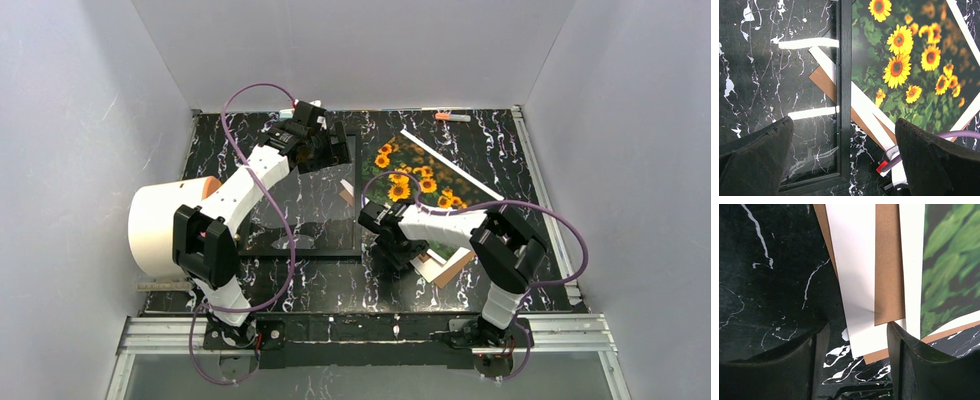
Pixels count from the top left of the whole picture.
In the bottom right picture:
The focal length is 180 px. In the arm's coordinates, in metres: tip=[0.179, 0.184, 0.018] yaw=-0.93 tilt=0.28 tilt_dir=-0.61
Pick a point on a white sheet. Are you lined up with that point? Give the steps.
White sheet: pixel (852, 265)
Where the gripper would land: (855, 319)
Gap right in the picture: about 0.000 m
Gap up in the picture: about 0.056 m
Picture right, in the arm's axes = (cos(yaw), sin(yaw)) = (cos(-0.93), sin(-0.93)) = (0.598, -0.802)
Picture up, in the arm's axes = (-sin(yaw), cos(yaw)) = (0.802, 0.598)
Move = gap right * picture right + gap up * picture up = 0.000 * (0.598, -0.802) + 0.056 * (0.802, 0.598) = (0.045, 0.033) m
Target = tip + move = (0.179, 0.184) + (0.045, 0.033) = (0.224, 0.217) m
Distance to move = sqrt(0.045^2 + 0.033^2) = 0.056 m
Lined up (within 0.02 m)? 0.056 >= 0.02, so no
